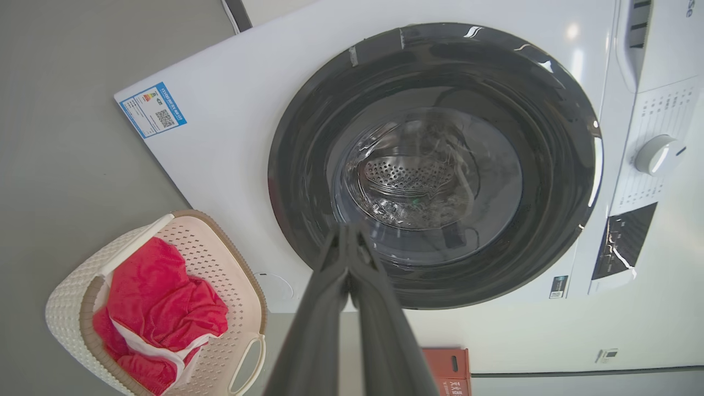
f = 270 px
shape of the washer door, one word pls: Round
For the log: distance between the point at <202, 264> and the basket near <218, 258>? Approximately 4.0 cm
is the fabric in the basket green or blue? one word Neither
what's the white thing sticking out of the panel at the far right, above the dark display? a control knob
